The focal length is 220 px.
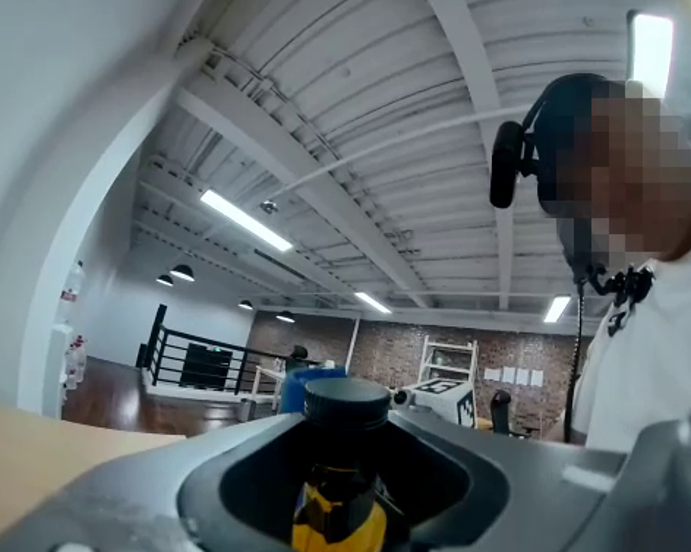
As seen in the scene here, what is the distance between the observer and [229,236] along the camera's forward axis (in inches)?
157.57

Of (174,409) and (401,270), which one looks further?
(401,270)

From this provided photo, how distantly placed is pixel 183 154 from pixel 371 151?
7.539ft

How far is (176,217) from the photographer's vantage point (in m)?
3.729

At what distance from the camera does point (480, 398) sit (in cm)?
352.2

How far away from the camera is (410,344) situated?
15.765 feet

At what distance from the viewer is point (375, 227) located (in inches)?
112.89

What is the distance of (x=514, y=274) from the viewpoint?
10.302 ft

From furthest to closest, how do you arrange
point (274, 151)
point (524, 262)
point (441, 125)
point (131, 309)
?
1. point (131, 309)
2. point (524, 262)
3. point (274, 151)
4. point (441, 125)

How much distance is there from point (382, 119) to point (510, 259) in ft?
7.076

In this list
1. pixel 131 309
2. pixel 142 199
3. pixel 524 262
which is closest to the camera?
pixel 524 262

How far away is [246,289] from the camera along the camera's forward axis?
5416 mm

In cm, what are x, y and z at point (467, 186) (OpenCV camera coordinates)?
(117.8, -88.2, 196.3)

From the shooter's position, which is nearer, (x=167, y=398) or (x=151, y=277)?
(x=167, y=398)

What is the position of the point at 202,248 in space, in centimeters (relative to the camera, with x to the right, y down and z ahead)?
(-316.2, -68.1, 440.5)

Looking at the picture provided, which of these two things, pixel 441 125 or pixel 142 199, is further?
pixel 142 199

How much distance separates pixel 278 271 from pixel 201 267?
2482 millimetres

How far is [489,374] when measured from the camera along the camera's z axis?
365.5cm

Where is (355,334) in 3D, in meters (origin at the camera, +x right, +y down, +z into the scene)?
(0.248, 1.472, 5.416)

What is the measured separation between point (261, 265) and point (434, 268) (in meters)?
3.321

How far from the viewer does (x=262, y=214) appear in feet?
10.490

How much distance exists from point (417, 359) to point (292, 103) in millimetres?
4886

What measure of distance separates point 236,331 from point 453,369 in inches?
204.33
